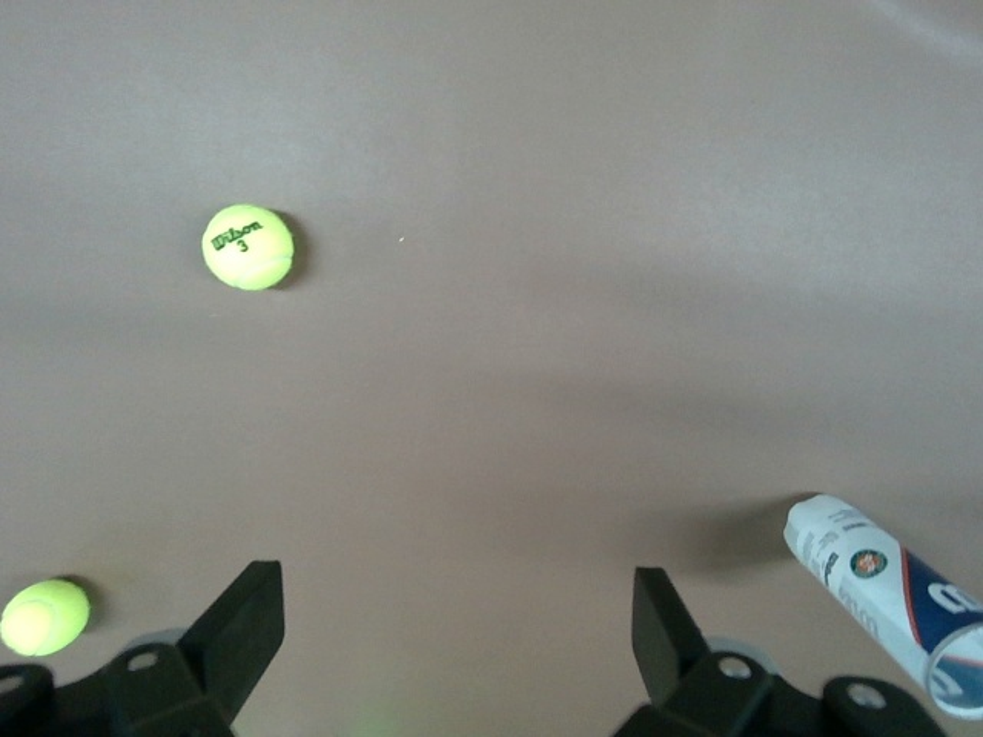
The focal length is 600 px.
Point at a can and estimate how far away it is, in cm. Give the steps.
Position in the image: (910, 607)
Endpoints: (868, 631), (931, 570)
Span in the image = √((931 − 868)² + (631 − 570)²) = 88 px
True span ≈ 6.8 cm
Distance from the camera = focal length × true span ÷ span in the image = 600 × 6.8 ÷ 88 = 46.4 cm
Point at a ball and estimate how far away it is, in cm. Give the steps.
Position in the image: (248, 244)
Endpoints: (239, 288), (256, 205)
Span in the image = √((256 − 239)² + (288 − 205)²) = 85 px
True span ≈ 6.7 cm
Distance from the camera = focal length × true span ÷ span in the image = 600 × 6.7 ÷ 85 = 47.3 cm
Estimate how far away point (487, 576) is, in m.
0.613
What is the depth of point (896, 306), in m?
0.556
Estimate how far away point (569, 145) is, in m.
0.508
